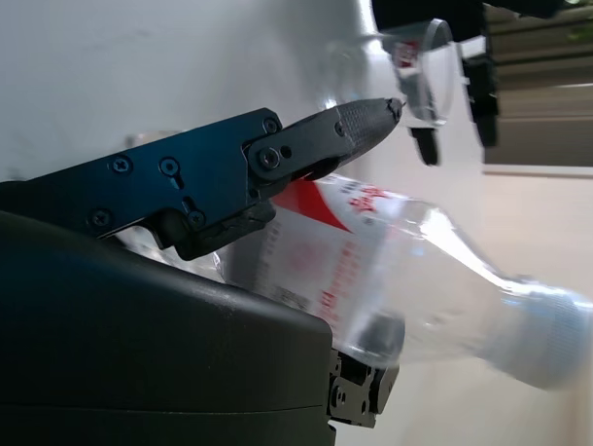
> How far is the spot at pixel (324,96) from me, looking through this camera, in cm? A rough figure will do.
31 centimetres
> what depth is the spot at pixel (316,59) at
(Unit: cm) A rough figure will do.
29 centimetres
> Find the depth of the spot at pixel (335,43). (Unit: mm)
304 millimetres
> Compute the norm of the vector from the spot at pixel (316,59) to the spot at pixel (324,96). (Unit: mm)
29 millimetres
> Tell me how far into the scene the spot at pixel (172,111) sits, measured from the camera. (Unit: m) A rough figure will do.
0.20 metres
